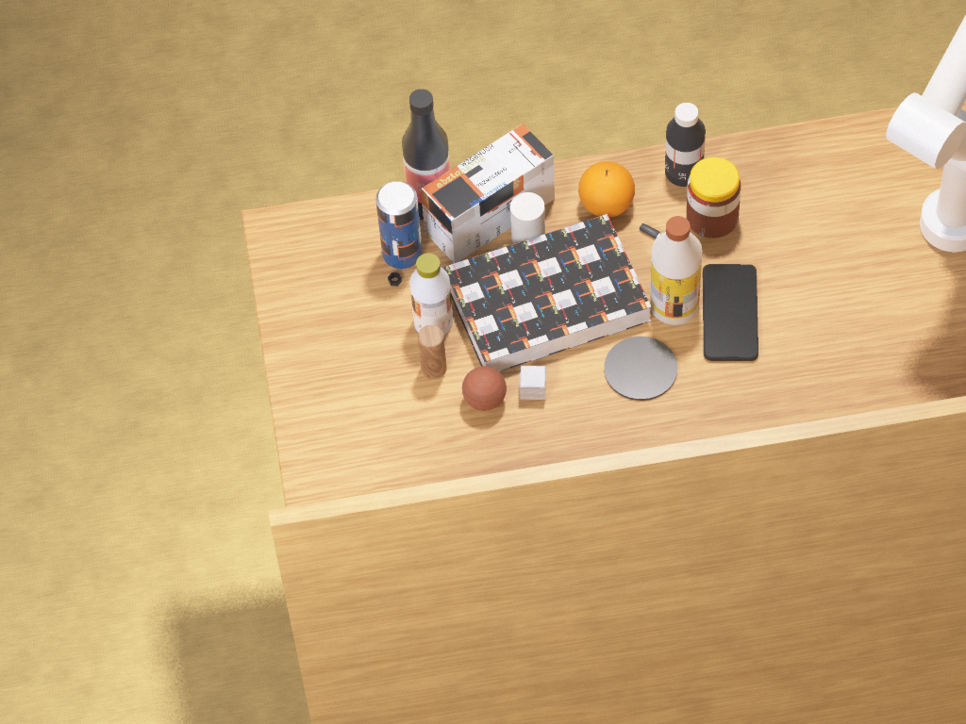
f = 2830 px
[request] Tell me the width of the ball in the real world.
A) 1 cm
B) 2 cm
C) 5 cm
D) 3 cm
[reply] C
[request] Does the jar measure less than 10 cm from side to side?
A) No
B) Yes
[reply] B
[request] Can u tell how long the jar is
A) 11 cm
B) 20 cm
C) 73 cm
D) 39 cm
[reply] A
